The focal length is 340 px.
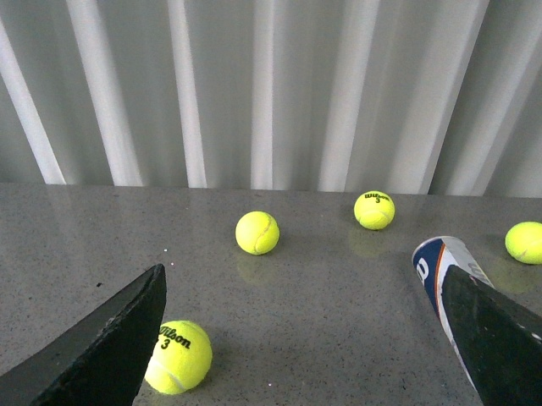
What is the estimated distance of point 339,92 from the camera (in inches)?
24.23

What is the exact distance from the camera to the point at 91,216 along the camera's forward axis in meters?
0.599

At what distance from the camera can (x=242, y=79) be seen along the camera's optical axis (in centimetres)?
60.4

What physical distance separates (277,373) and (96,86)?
551 mm

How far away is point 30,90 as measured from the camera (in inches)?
22.99

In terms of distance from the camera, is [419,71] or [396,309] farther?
[419,71]

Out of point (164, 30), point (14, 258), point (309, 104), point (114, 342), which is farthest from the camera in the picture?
point (309, 104)

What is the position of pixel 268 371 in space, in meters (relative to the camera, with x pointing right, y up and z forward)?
(-0.003, -0.176, 0.360)

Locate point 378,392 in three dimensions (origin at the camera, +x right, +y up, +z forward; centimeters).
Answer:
(11.1, -19.0, 34.5)

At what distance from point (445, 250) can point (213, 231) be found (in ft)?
1.157

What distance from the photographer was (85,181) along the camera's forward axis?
0.728 metres

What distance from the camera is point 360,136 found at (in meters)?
0.655

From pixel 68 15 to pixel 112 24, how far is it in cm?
7.1

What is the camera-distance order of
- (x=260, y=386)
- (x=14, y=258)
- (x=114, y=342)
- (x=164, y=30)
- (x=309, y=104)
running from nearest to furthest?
(x=114, y=342)
(x=260, y=386)
(x=14, y=258)
(x=164, y=30)
(x=309, y=104)

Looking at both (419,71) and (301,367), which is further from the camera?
(419,71)

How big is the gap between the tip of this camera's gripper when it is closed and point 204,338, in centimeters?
26.9

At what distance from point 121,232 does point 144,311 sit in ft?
1.718

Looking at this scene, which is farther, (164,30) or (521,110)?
(521,110)

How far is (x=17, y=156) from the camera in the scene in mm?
688

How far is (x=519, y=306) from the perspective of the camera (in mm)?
81

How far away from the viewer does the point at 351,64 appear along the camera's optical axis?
583 mm

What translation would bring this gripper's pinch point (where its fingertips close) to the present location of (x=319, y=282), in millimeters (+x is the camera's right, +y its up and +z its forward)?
(61, -86, 381)

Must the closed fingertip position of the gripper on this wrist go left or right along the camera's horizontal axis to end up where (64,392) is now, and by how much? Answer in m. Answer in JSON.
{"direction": "left", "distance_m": 0.045}

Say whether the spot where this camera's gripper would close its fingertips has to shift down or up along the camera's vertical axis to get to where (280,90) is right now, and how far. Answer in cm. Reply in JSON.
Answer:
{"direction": "up", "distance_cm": 23.0}

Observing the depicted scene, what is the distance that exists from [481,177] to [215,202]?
55.3 cm

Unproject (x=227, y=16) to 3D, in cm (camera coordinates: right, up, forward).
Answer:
(-7.0, 31.3, 54.8)

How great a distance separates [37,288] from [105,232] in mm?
138
